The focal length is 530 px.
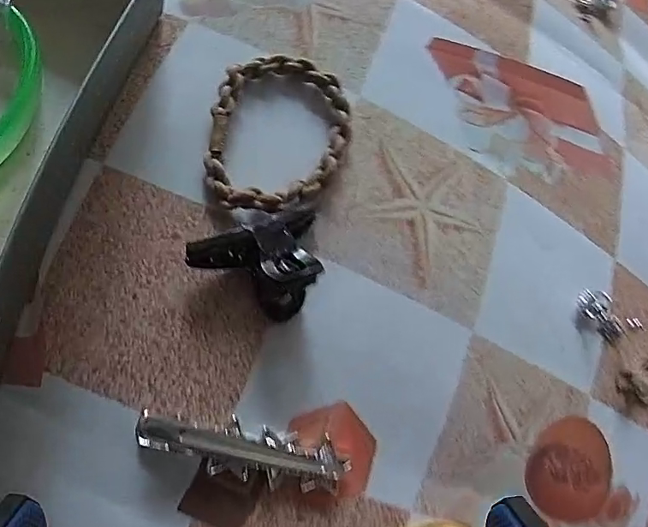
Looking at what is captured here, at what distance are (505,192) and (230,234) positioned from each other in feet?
0.373

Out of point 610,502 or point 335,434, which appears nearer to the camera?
point 335,434

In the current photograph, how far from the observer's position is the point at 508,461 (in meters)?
0.173

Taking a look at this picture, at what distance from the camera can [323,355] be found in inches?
6.27

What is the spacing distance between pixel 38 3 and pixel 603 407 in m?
0.266

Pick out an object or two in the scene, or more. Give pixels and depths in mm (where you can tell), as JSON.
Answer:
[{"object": "braided bracelet", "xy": [279, 134]}, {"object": "silver barrette", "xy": [242, 452], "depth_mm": 139}, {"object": "grey tray", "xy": [54, 173], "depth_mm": 121}]

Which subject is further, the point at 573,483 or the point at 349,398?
the point at 573,483

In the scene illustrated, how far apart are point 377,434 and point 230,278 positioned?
2.60 inches

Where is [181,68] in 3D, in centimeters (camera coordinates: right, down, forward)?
(-4.6, -6.8, 16.7)

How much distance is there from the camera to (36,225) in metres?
0.121

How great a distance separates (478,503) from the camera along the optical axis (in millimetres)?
166

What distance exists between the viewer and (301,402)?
153mm

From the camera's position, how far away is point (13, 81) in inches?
5.62

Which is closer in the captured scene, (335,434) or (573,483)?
(335,434)

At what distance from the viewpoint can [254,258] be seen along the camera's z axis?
5.67 inches

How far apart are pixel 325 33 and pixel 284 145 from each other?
54 millimetres

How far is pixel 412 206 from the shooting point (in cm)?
18.2

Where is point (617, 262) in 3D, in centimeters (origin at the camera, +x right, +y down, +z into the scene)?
(13.4, -0.5, 21.5)
